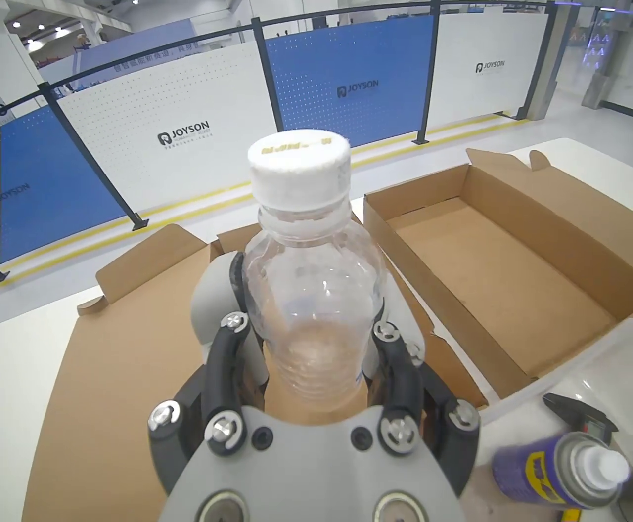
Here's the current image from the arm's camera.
Of point (98, 242) and the bottle at (316, 302), which lies nearer to the camera?
the bottle at (316, 302)

Distance of point (451, 240) from camera < 20 cm? Answer yes or no.
no

Depth estimate for point (81, 255), please.
~199 cm

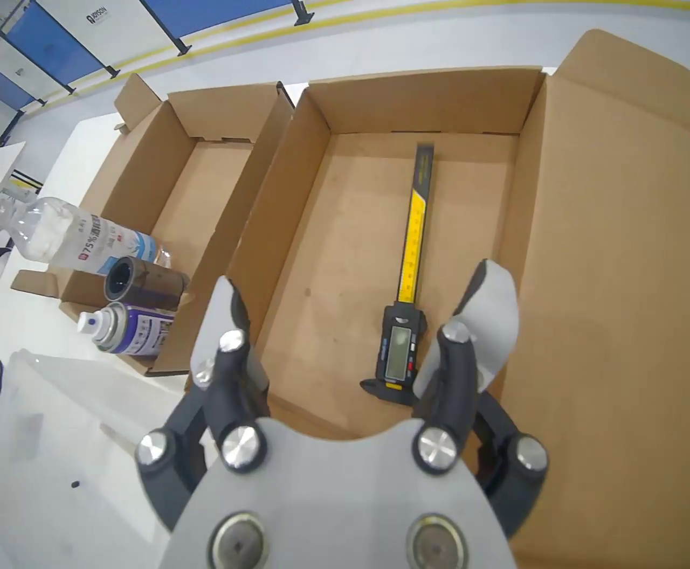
Of the caliper at (412, 243) and point (442, 15), which lies nearer to the camera?
the caliper at (412, 243)

Distance of point (453, 399) from camera < 13 cm? Answer yes or no.
yes

Depth estimate for point (552, 326), please.
~14 cm

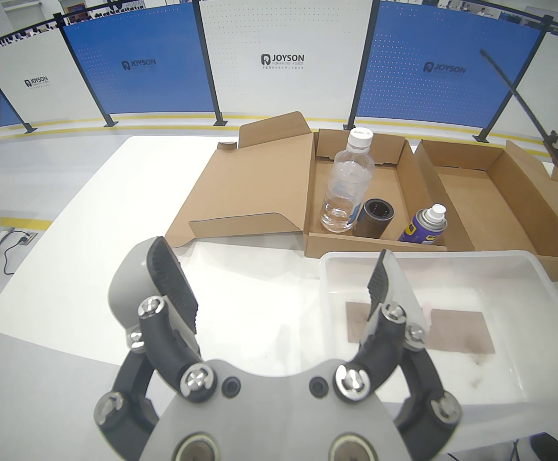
Distance of the brown card at (457, 331) from camera < 21 cm? Answer yes or no.
no

Depth estimate for the spray can at (425, 227), please.
~29 cm

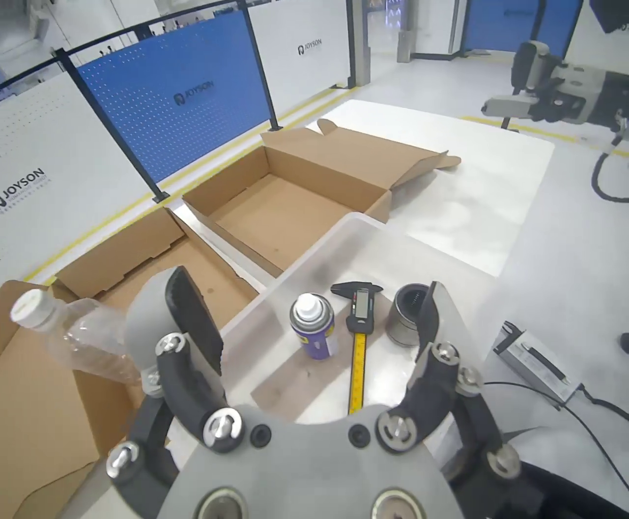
Distance of the small cylindrical spray can at (313, 327) from camera < 10 cm? Answer yes or no.
no

Depth estimate for the flat brown sheet at (294, 388), please.
~28 cm

